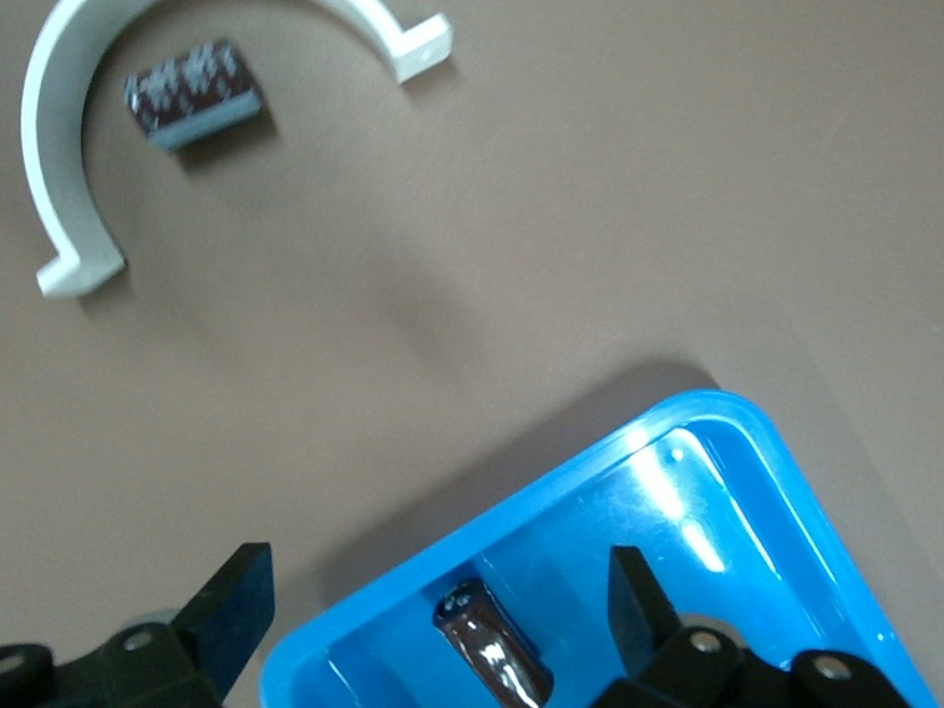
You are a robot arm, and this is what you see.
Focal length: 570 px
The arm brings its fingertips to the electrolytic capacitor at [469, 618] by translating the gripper 7 millimetres to the right, 62 millimetres down and 88 millimetres forward.
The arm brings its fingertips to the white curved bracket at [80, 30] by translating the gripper 150 millimetres to the left, 189 millimetres up and 82 millimetres forward.
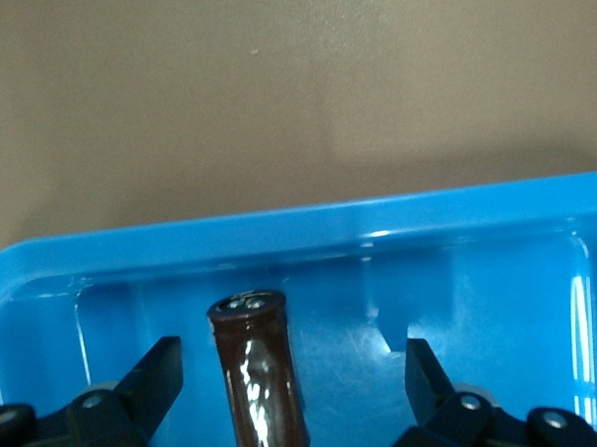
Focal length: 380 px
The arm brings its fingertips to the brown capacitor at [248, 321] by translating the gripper 14 millimetres to the left, 28 millimetres up and 29 millimetres back.
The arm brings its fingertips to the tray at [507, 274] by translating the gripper 89 millimetres to the right, 38 millimetres up and 4 millimetres back.
